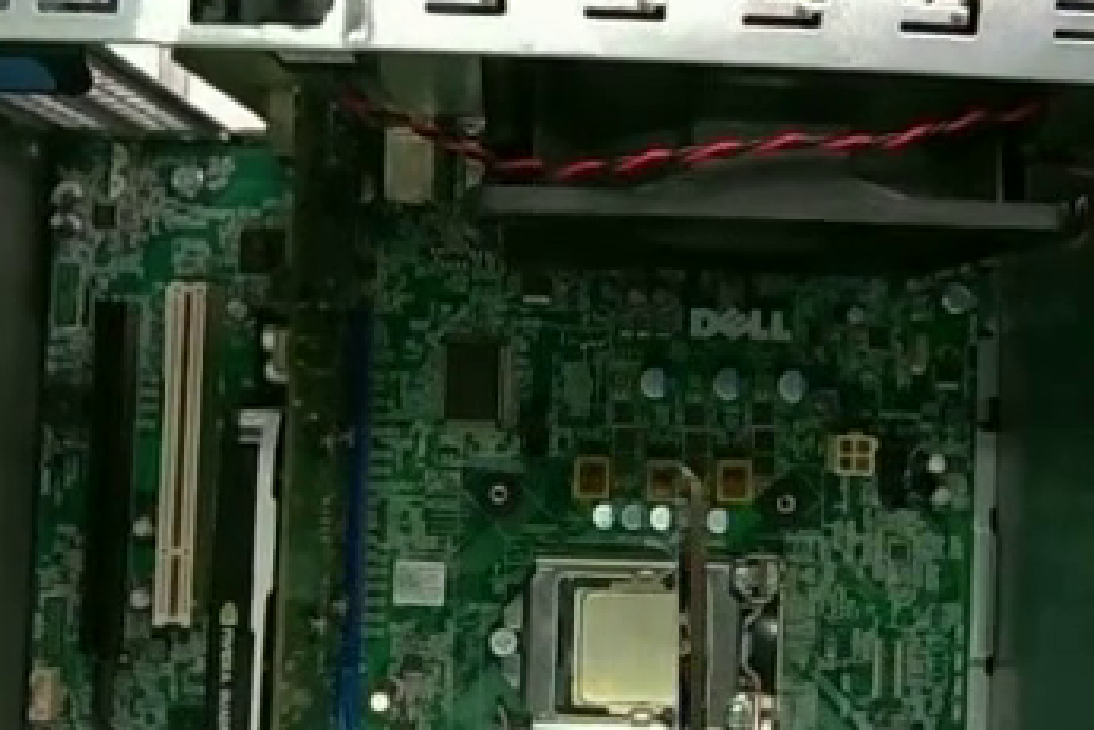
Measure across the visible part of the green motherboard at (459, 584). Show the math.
Real size ≈ 24.2 cm
Endpoints: (36, 576), (968, 594)
Apparent size = √((968 - 36)² + (594 - 576)²) = 932 px
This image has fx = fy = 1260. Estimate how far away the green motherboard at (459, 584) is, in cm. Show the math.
Distance = focal length · real size / apparent size = 1260 · 24.2 / 932 = 32.7 cm
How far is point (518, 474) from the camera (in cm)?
32.7
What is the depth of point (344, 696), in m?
0.307
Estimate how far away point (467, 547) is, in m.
0.326
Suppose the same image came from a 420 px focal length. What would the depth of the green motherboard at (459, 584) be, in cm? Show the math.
Distance = focal length · real size / apparent size = 420 · 24.2 / 932 = 10.9 cm
